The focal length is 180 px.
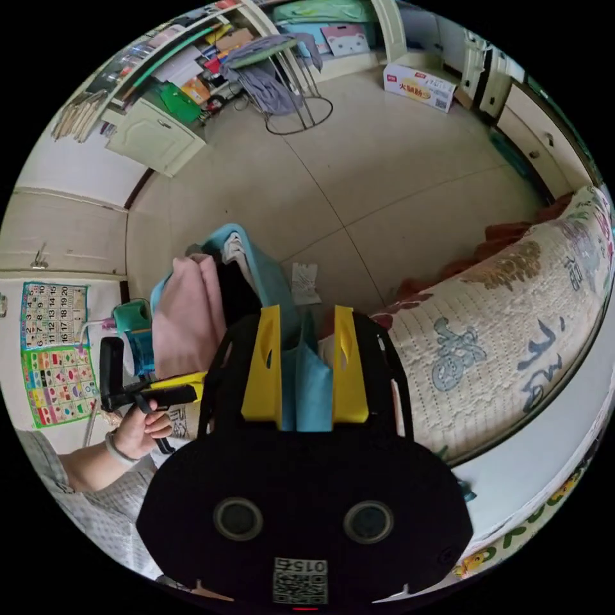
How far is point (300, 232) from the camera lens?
25.20 inches

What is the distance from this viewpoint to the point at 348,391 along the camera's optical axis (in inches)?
2.64

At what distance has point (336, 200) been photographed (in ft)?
1.94

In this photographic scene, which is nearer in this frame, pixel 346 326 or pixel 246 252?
pixel 346 326

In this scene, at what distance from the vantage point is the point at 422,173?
480mm

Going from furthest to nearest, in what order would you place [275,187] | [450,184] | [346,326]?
[275,187] → [450,184] → [346,326]

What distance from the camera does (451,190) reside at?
451 millimetres

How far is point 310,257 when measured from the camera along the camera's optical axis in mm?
636

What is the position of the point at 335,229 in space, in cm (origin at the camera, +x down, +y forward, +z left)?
(-29.5, 60.1, -9.4)

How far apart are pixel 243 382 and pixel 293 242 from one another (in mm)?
650

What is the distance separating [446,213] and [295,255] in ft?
1.91

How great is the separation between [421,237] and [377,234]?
0.16 metres

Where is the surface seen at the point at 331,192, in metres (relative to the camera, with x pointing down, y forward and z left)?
(-0.452, 0.593, -0.085)

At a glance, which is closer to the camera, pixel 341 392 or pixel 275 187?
pixel 341 392

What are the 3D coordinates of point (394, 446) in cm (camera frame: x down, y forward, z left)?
(4.2, 4.4, -2.7)

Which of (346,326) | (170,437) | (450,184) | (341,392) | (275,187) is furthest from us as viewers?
(275,187)

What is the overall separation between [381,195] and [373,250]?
0.710ft

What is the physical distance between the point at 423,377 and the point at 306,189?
0.73m

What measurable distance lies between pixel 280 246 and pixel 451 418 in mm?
694

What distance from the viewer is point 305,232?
63.4 centimetres

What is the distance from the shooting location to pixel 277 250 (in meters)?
0.67

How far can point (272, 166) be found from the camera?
655mm

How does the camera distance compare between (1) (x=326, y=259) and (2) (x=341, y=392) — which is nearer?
(2) (x=341, y=392)
